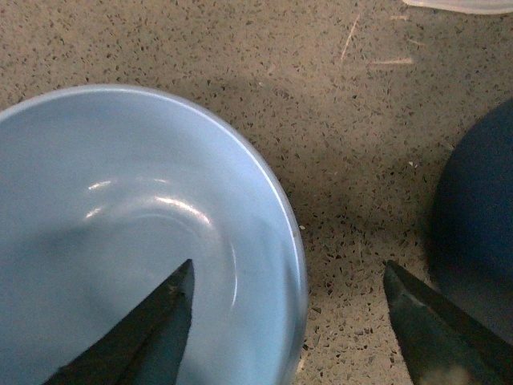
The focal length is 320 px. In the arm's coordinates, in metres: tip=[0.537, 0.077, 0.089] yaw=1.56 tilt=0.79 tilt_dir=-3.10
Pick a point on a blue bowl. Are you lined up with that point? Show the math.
Blue bowl: pixel (127, 182)
Spot straight below the gripper: (281, 268)
Gap right in the image ≈ -0.067 m
Gap up in the image ≈ 0.037 m
Image right, in the arm's axes = (cos(yaw), sin(yaw)) = (cos(1.56), sin(1.56)) = (0.011, 1.000)
Image up, in the arm's axes = (-sin(yaw), cos(yaw)) = (-1.000, 0.011)
Move = gap right × image right + gap up × image up = -0.067 × (0.011, 1.000) + 0.037 × (-1.000, 0.011) = (-0.038, -0.067) m
New position = tip + move = (0.537, 0.077) + (-0.038, -0.067) = (0.499, 0.010) m
Length of the move = √((-0.038)² + (-0.067)²) = 0.077 m
Lined up (within 0.02 m)? 0.077 ≥ 0.02, so no
